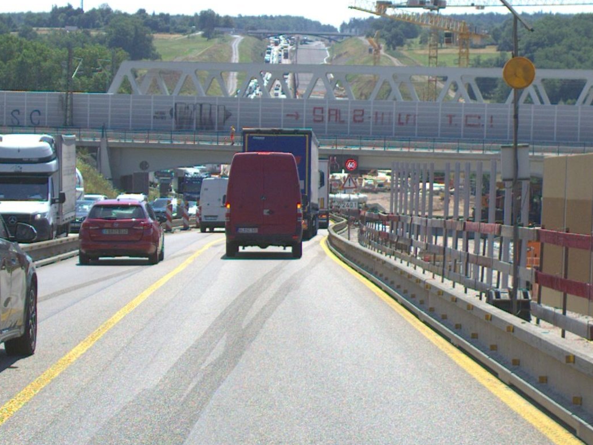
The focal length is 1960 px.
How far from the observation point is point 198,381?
52.4 ft

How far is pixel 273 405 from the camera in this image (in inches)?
559

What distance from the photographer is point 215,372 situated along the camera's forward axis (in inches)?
660

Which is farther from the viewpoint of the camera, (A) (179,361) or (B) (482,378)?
(A) (179,361)

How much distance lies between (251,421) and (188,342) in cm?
702

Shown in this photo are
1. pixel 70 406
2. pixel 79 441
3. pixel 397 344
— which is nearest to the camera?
pixel 79 441

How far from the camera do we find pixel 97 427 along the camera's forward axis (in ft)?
41.6

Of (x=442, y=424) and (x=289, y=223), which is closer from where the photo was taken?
(x=442, y=424)

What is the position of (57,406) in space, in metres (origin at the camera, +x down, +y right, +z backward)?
(1.29, -1.68, -13.80)

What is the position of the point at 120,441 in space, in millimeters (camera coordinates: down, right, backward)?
(1320, -1070, -11923)

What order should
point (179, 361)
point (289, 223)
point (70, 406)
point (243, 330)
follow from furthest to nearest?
point (289, 223) > point (243, 330) > point (179, 361) > point (70, 406)

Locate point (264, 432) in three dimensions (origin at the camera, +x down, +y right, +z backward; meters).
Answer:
(1.34, -0.21, -12.56)

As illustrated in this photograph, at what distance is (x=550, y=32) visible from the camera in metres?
21.0

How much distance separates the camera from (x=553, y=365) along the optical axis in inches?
582

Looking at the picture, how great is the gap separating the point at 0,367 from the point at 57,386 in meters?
0.47

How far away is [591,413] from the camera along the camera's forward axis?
12714mm

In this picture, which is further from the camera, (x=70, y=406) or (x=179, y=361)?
(x=179, y=361)

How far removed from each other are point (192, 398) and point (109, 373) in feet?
7.02

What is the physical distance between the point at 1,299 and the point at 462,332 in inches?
268

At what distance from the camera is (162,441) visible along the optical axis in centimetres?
1203

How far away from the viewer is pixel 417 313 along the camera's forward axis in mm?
25449

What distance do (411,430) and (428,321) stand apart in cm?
1109

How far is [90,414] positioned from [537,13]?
9199 millimetres
